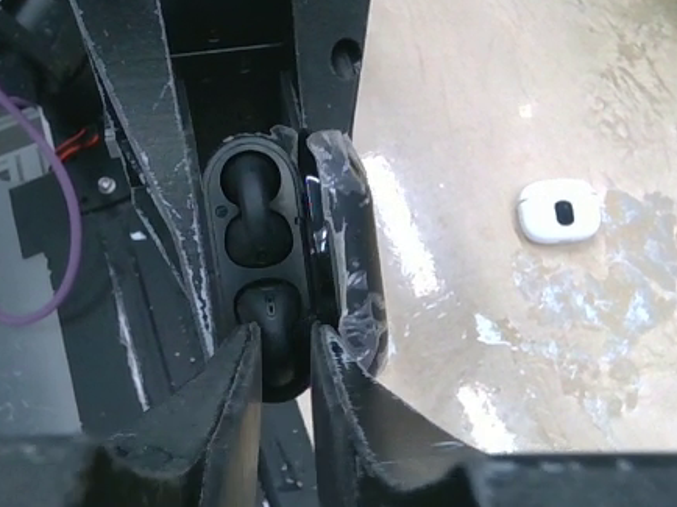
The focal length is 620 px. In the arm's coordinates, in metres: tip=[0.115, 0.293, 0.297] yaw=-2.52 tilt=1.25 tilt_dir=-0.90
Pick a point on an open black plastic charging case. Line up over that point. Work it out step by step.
Open black plastic charging case: at (214, 177)
Spot straight below the gripper: (285, 335)
Gap right in the picture ≈ -0.015 m
Gap up in the picture ≈ 0.035 m
Picture right, in the arm's axes = (cos(yaw), sin(yaw)) = (cos(-2.52), sin(-2.52)) = (-0.813, -0.582)
Picture up, in the arm's axes = (-sin(yaw), cos(yaw)) = (0.582, -0.813)
Move = gap right × picture right + gap up × picture up = -0.015 × (-0.813, -0.582) + 0.035 × (0.582, -0.813) = (0.033, -0.020) m
Goal = tip + move = (0.115, 0.293) + (0.033, -0.020) = (0.148, 0.273) m
Length of the move = √(0.033² + (-0.020)²) = 0.039 m
Already lined up (within 0.02 m)? 0.039 ≥ 0.02, so no
